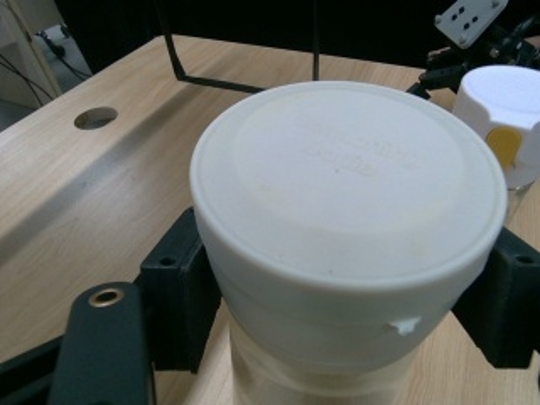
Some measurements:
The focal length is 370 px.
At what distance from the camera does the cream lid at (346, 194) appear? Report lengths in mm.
65 mm
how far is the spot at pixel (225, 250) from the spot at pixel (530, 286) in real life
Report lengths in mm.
59 mm
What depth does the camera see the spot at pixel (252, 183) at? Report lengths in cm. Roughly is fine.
7 cm
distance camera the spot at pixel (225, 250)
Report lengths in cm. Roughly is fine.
6 cm
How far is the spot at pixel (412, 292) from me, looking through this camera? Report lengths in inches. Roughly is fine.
2 in
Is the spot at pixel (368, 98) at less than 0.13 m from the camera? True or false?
true
